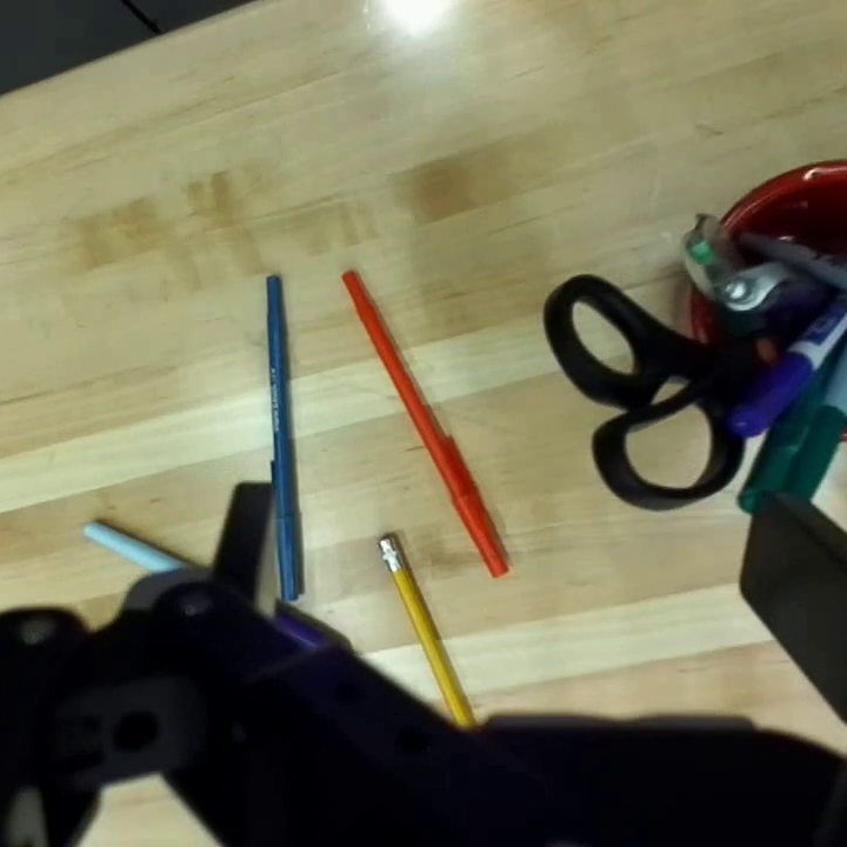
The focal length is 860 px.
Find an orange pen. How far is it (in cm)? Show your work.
Location: (437, 442)
Edges: (351, 270), (504, 573)
Apparent span = sqrt((504 - 351)**2 + (573 - 270)**2) = 339 px
Physical span ~ 15.4 cm
Depth = focal length * physical span / apparent span = 860 * 15.4 / 339 = 39.1 cm
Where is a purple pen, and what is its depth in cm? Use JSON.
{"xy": [804, 357], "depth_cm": 27.2}
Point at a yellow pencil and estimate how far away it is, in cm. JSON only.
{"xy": [389, 548], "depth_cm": 39.5}
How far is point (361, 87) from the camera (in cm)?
39.4
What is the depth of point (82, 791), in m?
0.109
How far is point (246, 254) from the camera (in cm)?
40.9
